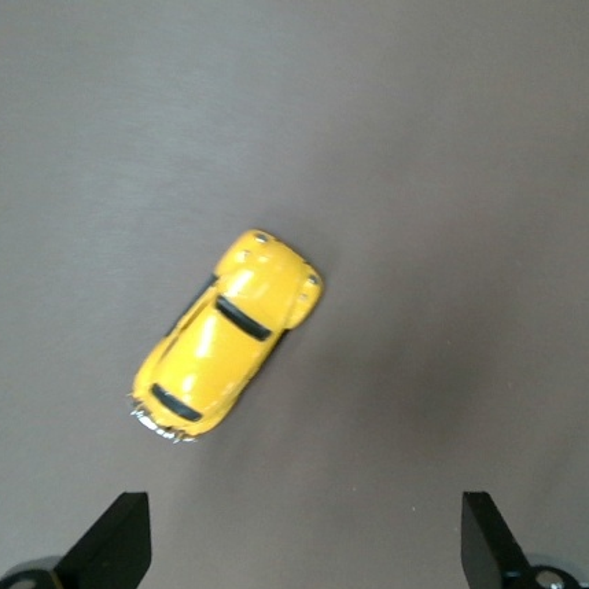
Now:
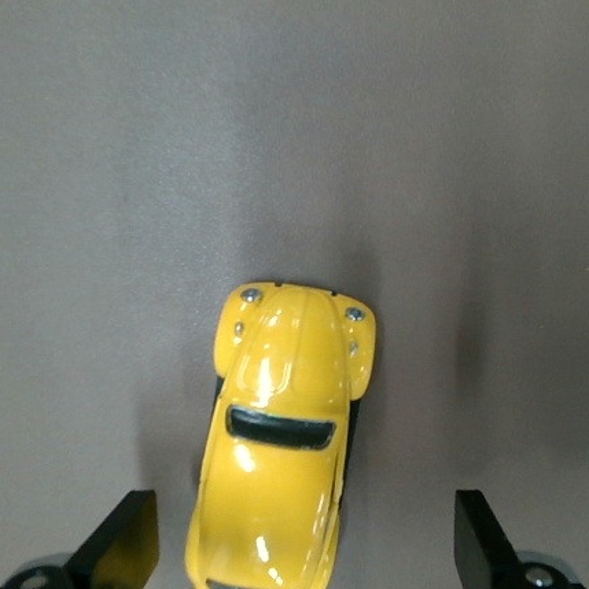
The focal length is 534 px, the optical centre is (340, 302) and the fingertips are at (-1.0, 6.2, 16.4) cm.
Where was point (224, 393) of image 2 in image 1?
[217, 285]
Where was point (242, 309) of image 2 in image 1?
[252, 243]
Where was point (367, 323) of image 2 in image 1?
[317, 288]
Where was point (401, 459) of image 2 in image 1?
[293, 378]
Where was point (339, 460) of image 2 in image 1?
[262, 357]
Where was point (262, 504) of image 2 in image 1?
[207, 356]
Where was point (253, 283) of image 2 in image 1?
[263, 232]
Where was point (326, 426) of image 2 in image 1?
[267, 331]
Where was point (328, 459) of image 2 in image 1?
[259, 350]
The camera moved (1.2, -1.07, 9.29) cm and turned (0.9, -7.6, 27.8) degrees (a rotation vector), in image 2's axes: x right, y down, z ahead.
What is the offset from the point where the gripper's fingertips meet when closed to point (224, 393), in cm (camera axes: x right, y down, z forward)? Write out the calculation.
Match in image 1: (217, 285)
Lens distortion: small
Corrected for the turn = (217, 285) rotated by (-0.9, 7.6, -27.8) degrees = (295, 335)
Parallax in x = 295 - 224 = 71 px
Pixels from centre = 295 - 340 = -45 px
Depth = (focal length * move right - pixels from centre * move ahead) / parallax = (534 * 1.2 - (-45) * 9.29) / 71 = (640.8 - (-418.05)) / 71 = 1058.85 / 71 = 14.9 cm
Right of the camera = (x - centre x) * depth / focal length = (224 - 340) * 14.9 / 534 = -3.2 cm
Down from the camera = (y - centre y) * depth / focal length = (393 - 302) * 14.9 / 534 = 2.5 cm
Offset = (right, down, depth) - fingertips = (-3.2, 2.5, 14.9) - (-1.0, 6.2, 16.4) = (-2.2, -3.7, -1.5) cm
If I closed now, would that point be between the fingertips? no
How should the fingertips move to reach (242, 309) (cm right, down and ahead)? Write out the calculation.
Match in image 1: (252, 243)
Lens distortion: small
Corrected for the turn = (252, 243) rotated by (-0.9, 7.6, -27.8) degrees = (306, 282)
Parallax in x = 306 - 242 = 64 px
Pixels from centre = 306 - 340 = -34 px
Depth = (focal length * move right - pixels from centre * move ahead) / parallax = (534 * 1.2 - (-34) * 9.29) / 64 = (640.8 - (-315.86)) / 64 = 956.66 / 64 = 14.9 cm
Right of the camera = (x - centre x) * depth / focal length = (242 - 340) * 14.9 / 534 = -2.7 cm
Down from the camera = (y - centre y) * depth / focal length = (309 - 302) * 14.9 / 534 = 0.2 cm
Offset = (right, down, depth) - fingertips = (-2.7, 0.2, 14.9) - (-1.0, 6.2, 16.4) = (-1.7, -6.0, -1.5) cm
If I closed now, would that point be between the fingertips? no
